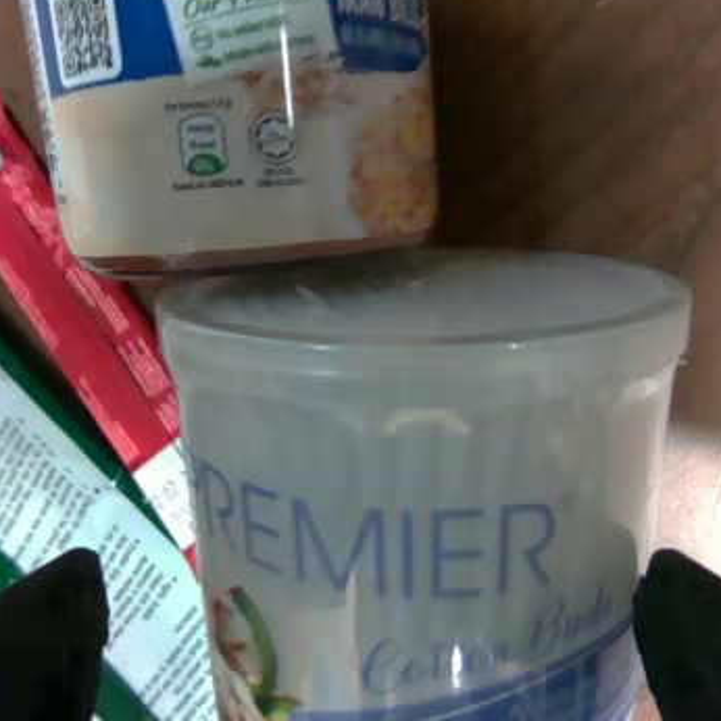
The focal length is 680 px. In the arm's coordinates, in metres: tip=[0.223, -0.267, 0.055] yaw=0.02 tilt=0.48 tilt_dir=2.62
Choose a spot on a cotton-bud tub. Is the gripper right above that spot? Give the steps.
Cotton-bud tub: pixel (426, 409)
Where the gripper would land: (361, 586)
Error right in the image ~ 0.012 m
Error up in the image ~ 0.030 m
Image right, in the arm's axes = (cos(yaw), sin(yaw)) = (cos(0.02), sin(0.02)) = (1.000, 0.020)
Image up, in the arm's axes = (-sin(yaw), cos(yaw)) = (-0.020, 1.000)
Move = error right * image right + error up * image up = 0.012 * (1.000, 0.020) + 0.030 * (-0.020, 1.000) = (0.011, 0.030) m
Target = tip + move = (0.223, -0.267) + (0.011, 0.030) = (0.234, -0.237) m
Length of the move = sqrt(0.011**2 + 0.030**2) = 0.032 m
Lined up (within 0.02 m)? 0.032 >= 0.02, so no
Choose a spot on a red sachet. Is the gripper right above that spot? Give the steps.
Red sachet: pixel (38, 242)
Where the gripper would land: (361, 586)
Error right in the image ~ -0.123 m
Error up in the image ~ 0.040 m
Image right, in the arm's axes = (cos(yaw), sin(yaw)) = (cos(0.02), sin(0.02)) = (1.000, 0.020)
Image up, in the arm's axes = (-sin(yaw), cos(yaw)) = (-0.020, 1.000)
Move = error right * image right + error up * image up = -0.123 * (1.000, 0.020) + 0.040 * (-0.020, 1.000) = (-0.124, 0.038) m
Target = tip + move = (0.223, -0.267) + (-0.124, 0.038) = (0.099, -0.229) m
Length of the move = sqrt((-0.124)**2 + 0.038**2) = 0.130 m
Lined up (within 0.02 m)? 0.130 >= 0.02, so no
